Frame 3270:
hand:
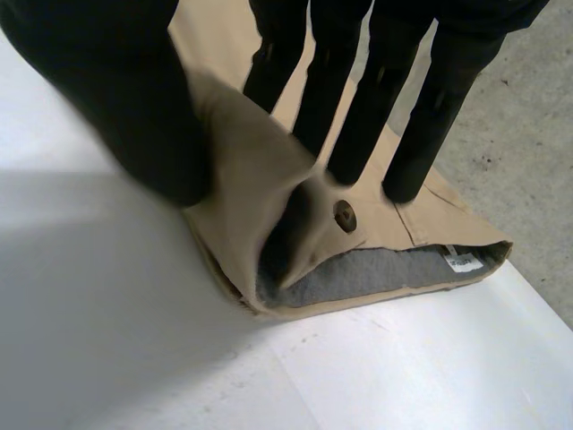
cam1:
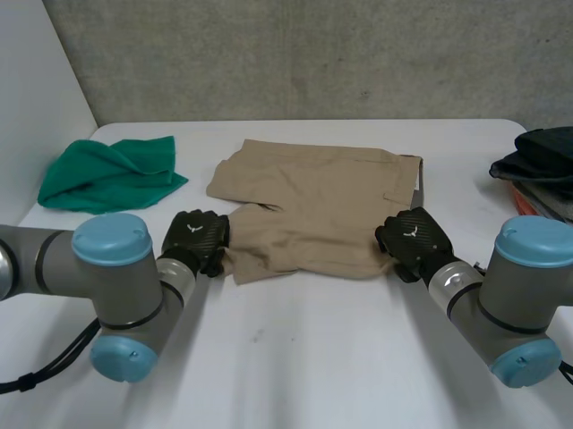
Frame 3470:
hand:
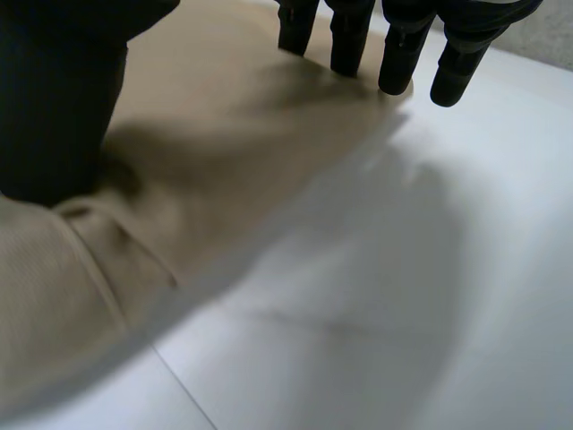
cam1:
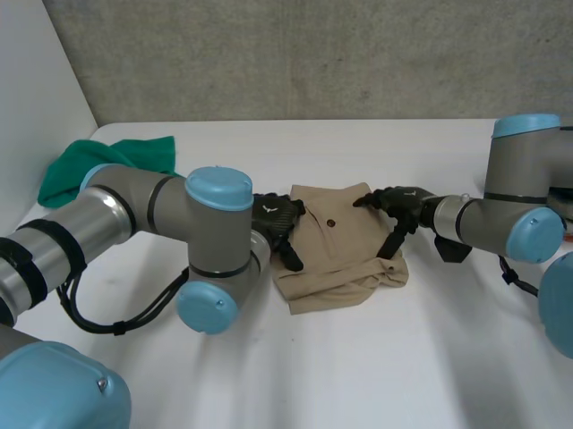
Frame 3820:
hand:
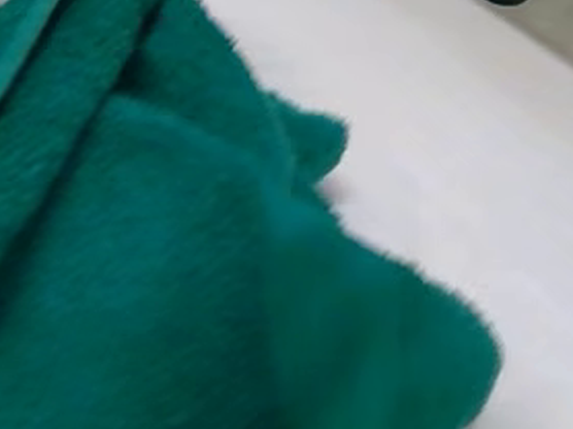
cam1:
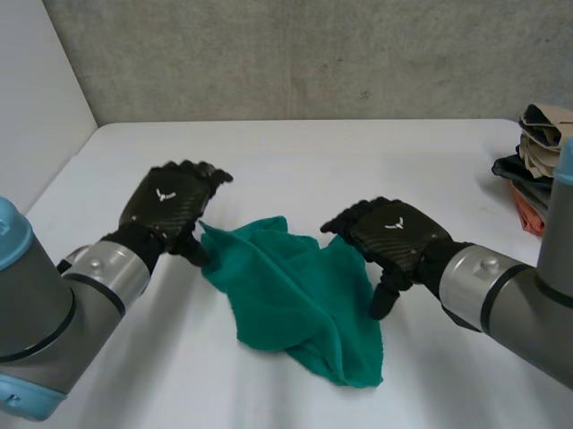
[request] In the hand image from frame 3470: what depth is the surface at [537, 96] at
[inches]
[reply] Around 12.6 inches.
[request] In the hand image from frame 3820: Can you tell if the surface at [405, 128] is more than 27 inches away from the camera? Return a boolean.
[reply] false
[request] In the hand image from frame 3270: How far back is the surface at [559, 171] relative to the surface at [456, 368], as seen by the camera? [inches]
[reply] Looks like 12.1 inches.
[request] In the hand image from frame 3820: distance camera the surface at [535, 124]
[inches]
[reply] It's 24.5 inches away.
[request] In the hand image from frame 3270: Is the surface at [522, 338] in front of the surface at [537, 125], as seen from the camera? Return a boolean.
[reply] true
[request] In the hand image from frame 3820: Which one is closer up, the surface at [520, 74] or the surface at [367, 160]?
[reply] The surface at [367, 160], it seems.
